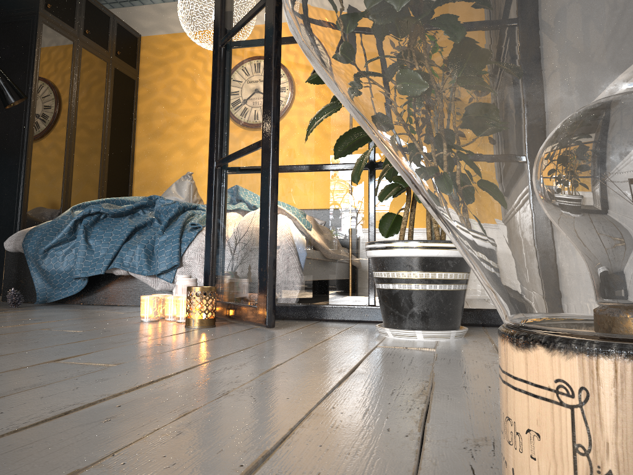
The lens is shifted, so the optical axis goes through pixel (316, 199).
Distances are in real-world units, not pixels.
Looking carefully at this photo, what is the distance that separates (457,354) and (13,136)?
3960 millimetres

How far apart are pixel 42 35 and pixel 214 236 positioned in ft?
9.77

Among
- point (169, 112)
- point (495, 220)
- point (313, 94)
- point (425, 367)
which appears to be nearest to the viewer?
point (495, 220)

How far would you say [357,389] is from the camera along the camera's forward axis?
3.00 feet

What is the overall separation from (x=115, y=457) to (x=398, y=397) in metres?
0.45

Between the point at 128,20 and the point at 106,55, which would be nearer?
the point at 106,55

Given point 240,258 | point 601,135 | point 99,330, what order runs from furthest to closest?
1. point 240,258
2. point 99,330
3. point 601,135

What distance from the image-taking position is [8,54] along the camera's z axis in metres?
4.28

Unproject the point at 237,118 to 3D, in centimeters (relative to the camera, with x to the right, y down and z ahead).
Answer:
(-32, -33, 222)

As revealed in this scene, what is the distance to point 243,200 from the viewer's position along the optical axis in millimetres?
2106

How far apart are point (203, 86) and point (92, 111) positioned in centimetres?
111

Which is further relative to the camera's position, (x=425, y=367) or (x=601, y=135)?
(x=425, y=367)

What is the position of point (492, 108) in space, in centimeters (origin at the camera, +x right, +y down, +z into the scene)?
(8, -4, 24)

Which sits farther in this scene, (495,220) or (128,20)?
(128,20)

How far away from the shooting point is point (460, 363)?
3.98 feet

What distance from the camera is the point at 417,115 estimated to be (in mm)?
274

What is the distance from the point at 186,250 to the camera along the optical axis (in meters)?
2.81

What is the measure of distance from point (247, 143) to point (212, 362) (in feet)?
3.61

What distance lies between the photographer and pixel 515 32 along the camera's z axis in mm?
214

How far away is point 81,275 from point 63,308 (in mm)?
188

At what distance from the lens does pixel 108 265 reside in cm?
287

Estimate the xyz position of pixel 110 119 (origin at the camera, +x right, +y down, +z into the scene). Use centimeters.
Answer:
(-194, -76, 515)

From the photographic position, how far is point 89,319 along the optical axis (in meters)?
2.17
